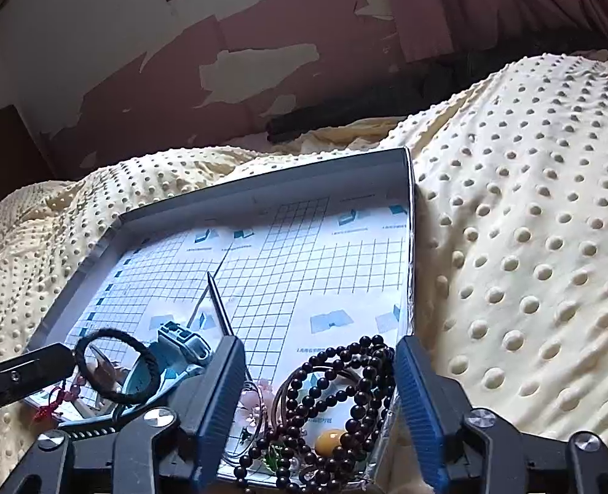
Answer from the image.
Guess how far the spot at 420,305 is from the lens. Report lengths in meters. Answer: ~0.21 meters
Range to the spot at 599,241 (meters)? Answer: ~0.17 meters
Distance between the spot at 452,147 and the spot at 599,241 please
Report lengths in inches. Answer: ~7 inches
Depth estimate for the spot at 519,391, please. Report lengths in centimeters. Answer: ~14 centimeters
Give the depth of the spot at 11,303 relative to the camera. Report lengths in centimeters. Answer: ~37 centimeters
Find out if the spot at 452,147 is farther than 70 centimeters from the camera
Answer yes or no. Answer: no
